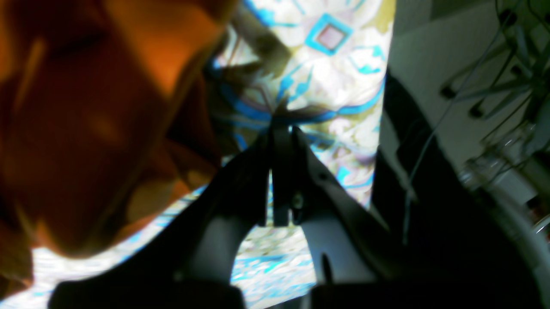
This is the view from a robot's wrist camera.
Estimate the distance from the camera to pixel (201, 134). Use millimetres. Reply in plain English.
Answer: Pixel (201, 134) appears at a camera distance of 106 millimetres.
Now find how far pixel (201, 134) is from pixel (65, 40). Use millimetres. Reply in plain English.
Answer: A string stretched from pixel (65, 40) to pixel (201, 134) would measure 54 millimetres.
Pixel (272, 71) — depth in millimetres? Reply in plain English.
Answer: The camera is separated from pixel (272, 71) by 93 millimetres.
Say how far pixel (272, 71) is from pixel (295, 31). Use millimetres. Reply in plain English.
Answer: The distance from pixel (272, 71) to pixel (295, 31) is 17 millimetres.
Depth reading at pixel (295, 31) in millimetres? Reply in plain English.
Answer: Looking through the camera, pixel (295, 31) is about 84 millimetres away.
From where this photo was taken, how far away is pixel (65, 40) in millimetres? Reply in plain English.
Answer: Pixel (65, 40) has a depth from the camera of 71 millimetres.
how far between pixel (237, 55) and pixel (253, 36)
Use millimetres. Reply in plain English.
Answer: The vector from pixel (237, 55) to pixel (253, 36) has a length of 9 millimetres.
